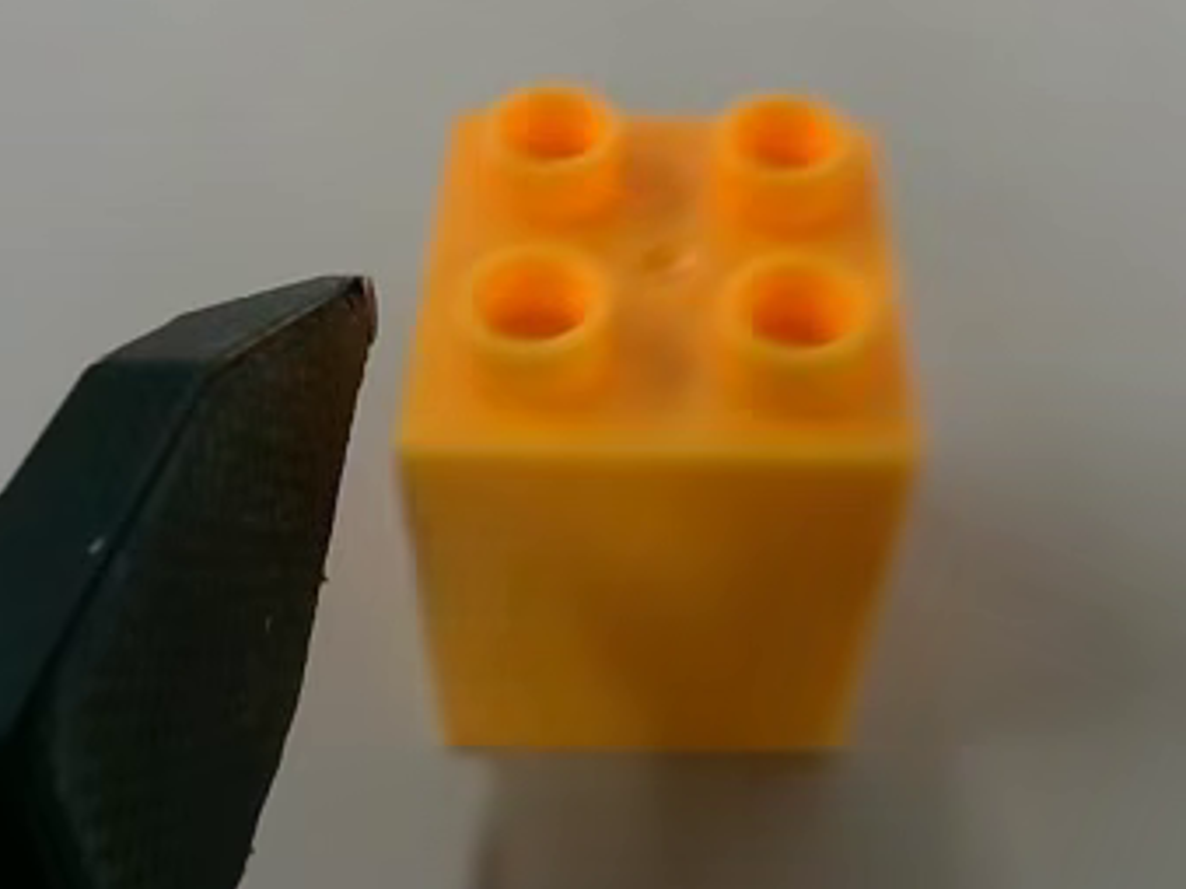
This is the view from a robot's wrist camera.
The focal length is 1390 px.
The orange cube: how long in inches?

1.9

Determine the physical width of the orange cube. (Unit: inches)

1.3

